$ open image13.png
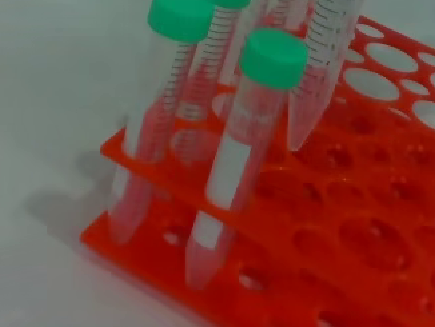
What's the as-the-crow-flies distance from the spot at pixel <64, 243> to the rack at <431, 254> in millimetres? 143 mm.
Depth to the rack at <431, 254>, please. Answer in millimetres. 315 mm.
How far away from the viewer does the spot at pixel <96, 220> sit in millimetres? 324 mm.
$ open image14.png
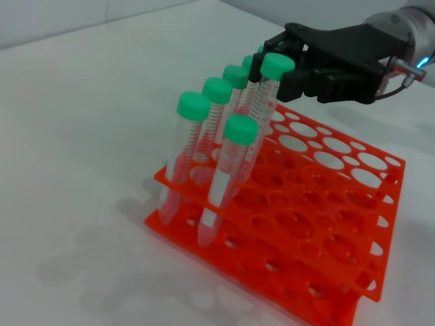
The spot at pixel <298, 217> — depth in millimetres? 319 mm.
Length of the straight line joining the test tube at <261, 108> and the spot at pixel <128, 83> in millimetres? 249 mm.
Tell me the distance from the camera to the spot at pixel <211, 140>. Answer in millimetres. 319 mm.
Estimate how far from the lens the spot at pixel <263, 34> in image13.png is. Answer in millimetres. 254 mm.
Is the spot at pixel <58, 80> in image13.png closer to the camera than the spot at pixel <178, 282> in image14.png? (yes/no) No.
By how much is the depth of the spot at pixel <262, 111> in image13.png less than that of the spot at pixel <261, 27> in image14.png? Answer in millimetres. 577 mm.
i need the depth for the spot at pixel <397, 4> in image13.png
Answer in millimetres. 596 mm.
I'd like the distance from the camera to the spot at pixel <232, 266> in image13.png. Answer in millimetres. 328 mm.
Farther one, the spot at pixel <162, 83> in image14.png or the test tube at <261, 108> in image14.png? The spot at pixel <162, 83> in image14.png.
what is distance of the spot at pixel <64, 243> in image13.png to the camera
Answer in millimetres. 324 mm.
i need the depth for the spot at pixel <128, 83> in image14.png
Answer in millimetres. 500 mm.
